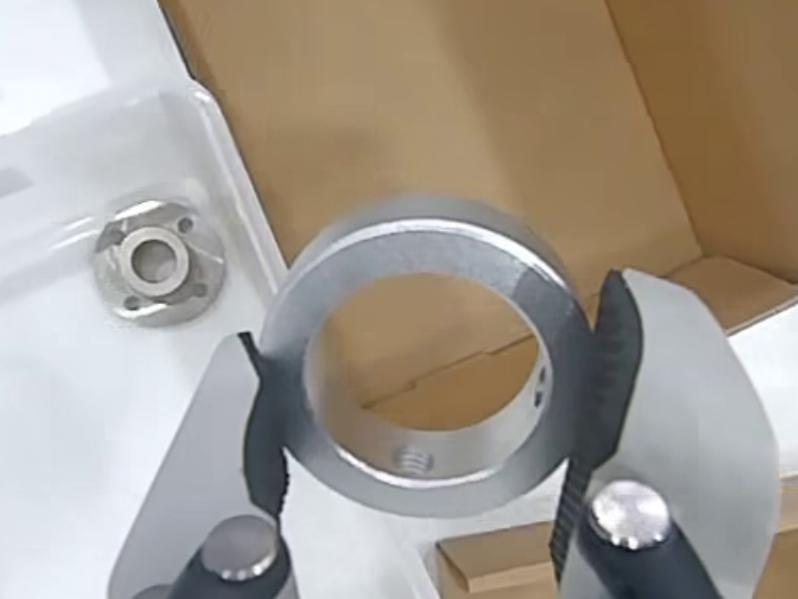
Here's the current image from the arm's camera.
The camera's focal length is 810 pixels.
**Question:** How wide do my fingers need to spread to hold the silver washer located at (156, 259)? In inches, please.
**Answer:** Best guess: 2.2 in.

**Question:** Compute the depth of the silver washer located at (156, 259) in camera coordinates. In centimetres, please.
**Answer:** Roughly 35.1 cm.

